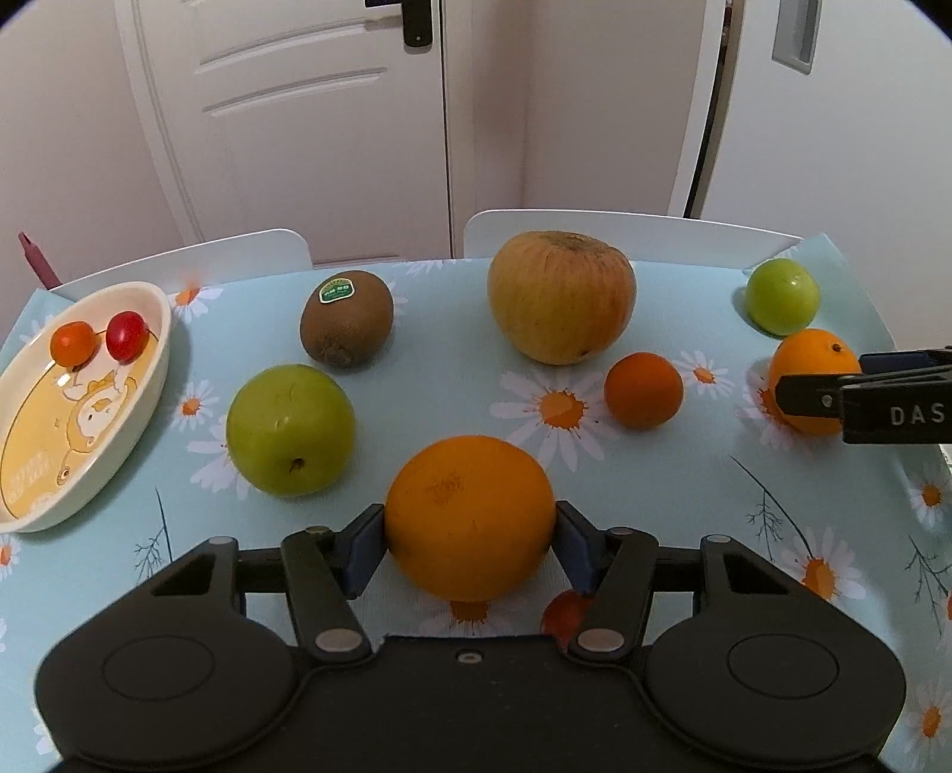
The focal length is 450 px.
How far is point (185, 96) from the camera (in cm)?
75.2
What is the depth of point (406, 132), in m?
0.95
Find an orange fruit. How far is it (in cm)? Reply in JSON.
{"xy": [470, 508], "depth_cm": 12.5}
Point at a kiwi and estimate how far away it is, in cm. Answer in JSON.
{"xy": [348, 315], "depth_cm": 20.7}
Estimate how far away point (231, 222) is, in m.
1.09
